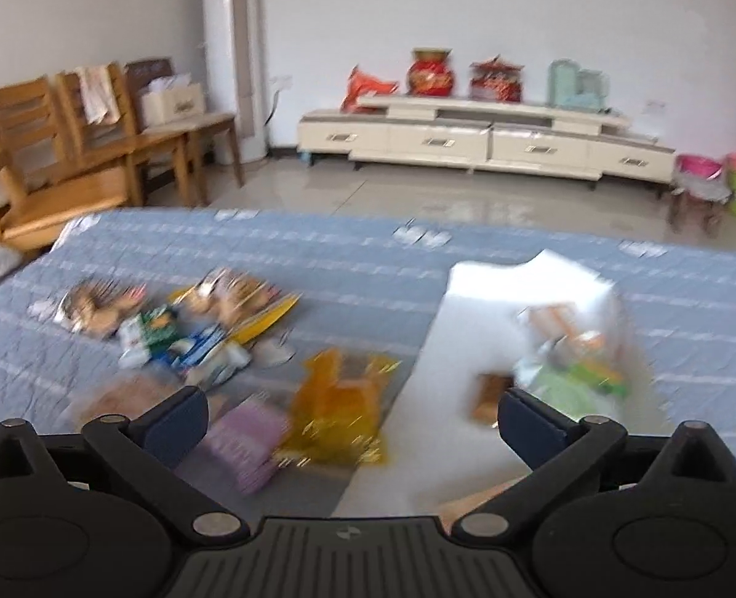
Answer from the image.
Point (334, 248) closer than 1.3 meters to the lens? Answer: Yep.
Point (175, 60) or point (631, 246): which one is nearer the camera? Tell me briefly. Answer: Point (631, 246), it seems.
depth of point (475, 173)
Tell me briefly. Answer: About 2.66 meters from the camera.
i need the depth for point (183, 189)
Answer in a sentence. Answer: The depth is 2.11 meters.
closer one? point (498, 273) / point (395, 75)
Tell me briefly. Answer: Should be point (498, 273).
